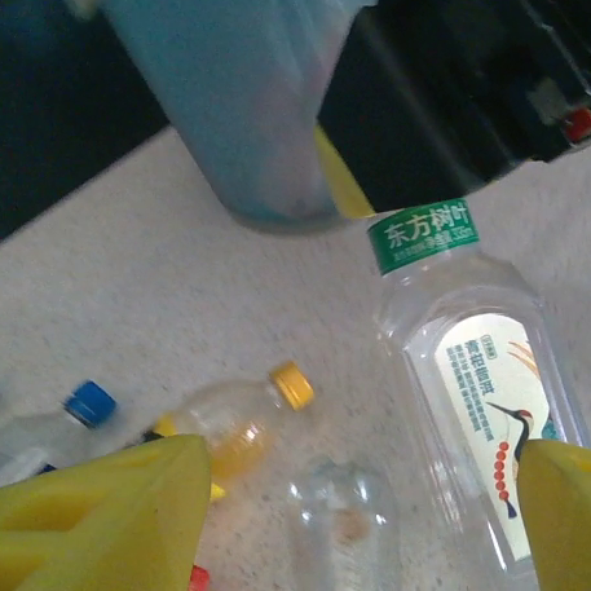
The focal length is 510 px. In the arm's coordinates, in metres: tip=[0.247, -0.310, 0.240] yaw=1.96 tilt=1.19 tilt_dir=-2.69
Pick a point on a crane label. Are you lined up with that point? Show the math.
Crane label: at (470, 347)
Spot straight below the gripper: below the image
Gap right in the image ≈ 0.028 m
Gap up in the image ≈ 0.057 m
Image right, in the arm's axes = (cos(yaw), sin(yaw)) = (cos(1.96), sin(1.96)) = (-0.379, 0.925)
Image up, in the arm's axes = (-sin(yaw), cos(yaw)) = (-0.925, -0.379)
Move = gap right · image right + gap up · image up = 0.028 · (-0.379, 0.925) + 0.057 · (-0.925, -0.379) = (-0.063, 0.004) m
New position = tip + move = (0.247, -0.310) + (-0.063, 0.004) = (0.184, -0.306) m
Distance to move = √((-0.063)² + 0.004²) = 0.063 m
Lined up (within 0.02 m)? 0.063 ≥ 0.02, so no
